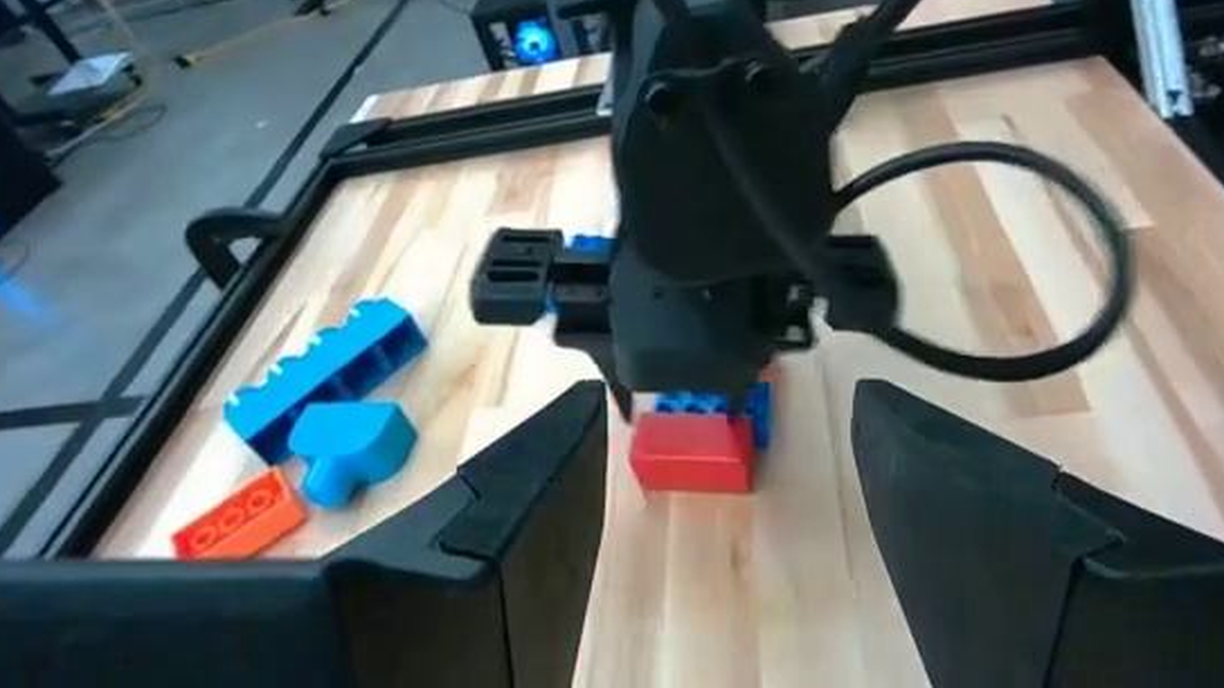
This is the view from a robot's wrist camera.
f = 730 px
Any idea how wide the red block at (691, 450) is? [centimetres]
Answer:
4.0 cm.
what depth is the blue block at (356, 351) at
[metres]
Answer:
0.483 m.
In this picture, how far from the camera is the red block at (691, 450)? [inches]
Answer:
14.6 in.
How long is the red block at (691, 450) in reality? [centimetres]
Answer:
6.2 cm.
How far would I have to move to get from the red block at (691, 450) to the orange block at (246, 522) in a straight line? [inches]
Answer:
10.1 in.
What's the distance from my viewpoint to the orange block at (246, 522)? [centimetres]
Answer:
40.8 cm.
